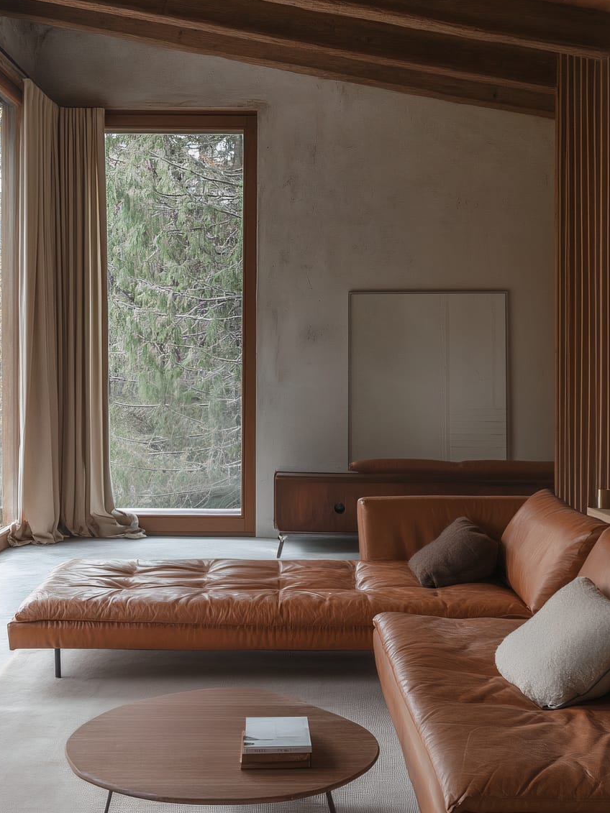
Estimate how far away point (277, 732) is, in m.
2.270
